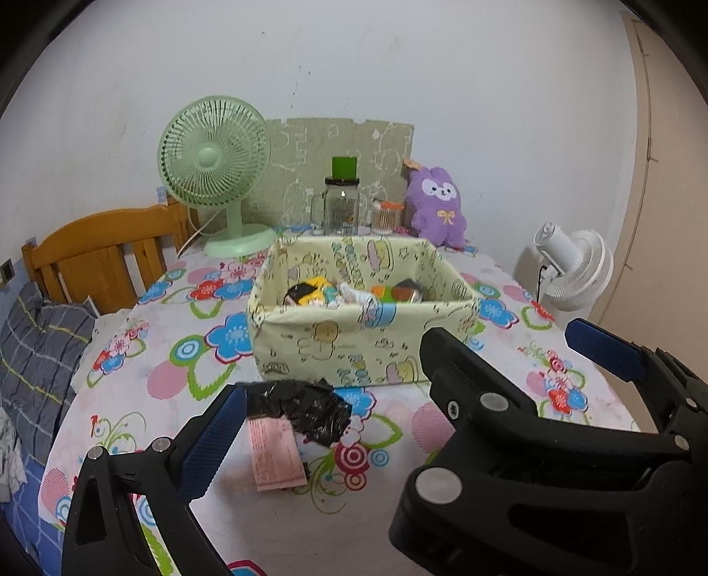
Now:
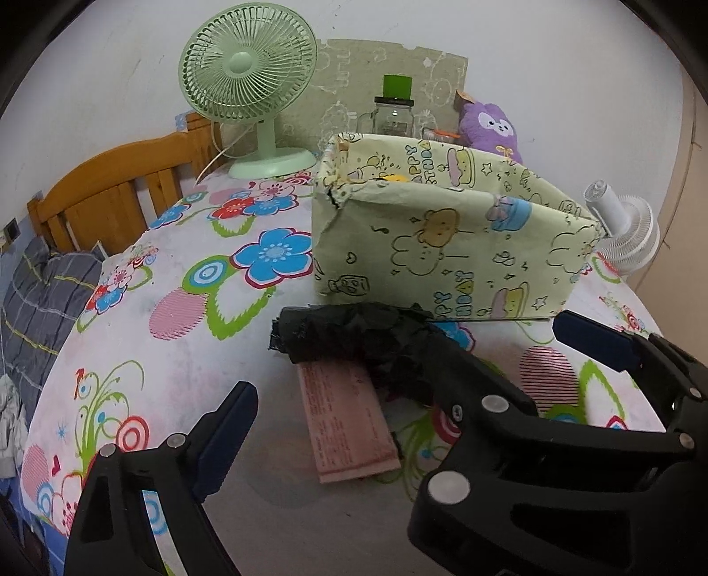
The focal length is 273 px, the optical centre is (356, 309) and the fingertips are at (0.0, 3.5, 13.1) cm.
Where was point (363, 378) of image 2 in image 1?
[286, 428]
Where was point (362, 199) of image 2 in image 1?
[271, 321]
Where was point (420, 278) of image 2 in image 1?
[323, 362]
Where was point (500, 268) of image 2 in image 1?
[383, 350]
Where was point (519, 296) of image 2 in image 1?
[409, 366]
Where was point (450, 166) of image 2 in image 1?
[370, 256]
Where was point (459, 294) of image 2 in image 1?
[356, 370]
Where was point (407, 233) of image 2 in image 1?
[305, 336]
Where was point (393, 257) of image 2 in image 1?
[299, 351]
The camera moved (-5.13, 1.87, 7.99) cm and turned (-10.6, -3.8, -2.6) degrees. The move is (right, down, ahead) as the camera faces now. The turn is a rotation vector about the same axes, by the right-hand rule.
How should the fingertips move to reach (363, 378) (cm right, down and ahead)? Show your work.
In image 1: (286, 428)
Lens distortion: too large to triangulate
Estimated depth ≈ 14.6 cm
Right of the camera = (x - centre x) * depth / focal length = (363 - 356) * 14.6 / 273 = 0.4 cm
Down from the camera = (y - centre y) * depth / focal length = (378 - 309) * 14.6 / 273 = 3.7 cm
From the fingertips = (right, down, depth) - fingertips = (0.4, 3.7, 14.6) - (0.0, 3.5, 13.1) = (0.4, 0.2, 1.5) cm
Between the fingers? maybe
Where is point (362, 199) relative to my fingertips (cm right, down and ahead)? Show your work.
In image 1: (271, 321)
Lens distortion: small
Without the rotation = (271, 321) rotated by (10.6, 3.8, 2.6) degrees = (290, 267)
Shift in x = 290 - 362 = -72 px
Pixels from centre = 290 - 356 = -66 px
Depth = (focal length * move right - pixels from centre * move ahead) / shift = (273 * (-5.13) - (-66) * 7.99) / (-72) = (-1400.49 - (-527.34)) / (-72) = -873.15 / (-72) = 12.1 cm
Right of the camera ≈ 0.3 cm
Down from the camera ≈ -5.2 cm
From the fingertips = (right, down, depth) - fingertips = (0.3, -5.2, 12.1) - (0.0, 3.5, 13.1) = (0.3, -8.7, -1.0) cm
Between the fingers? no
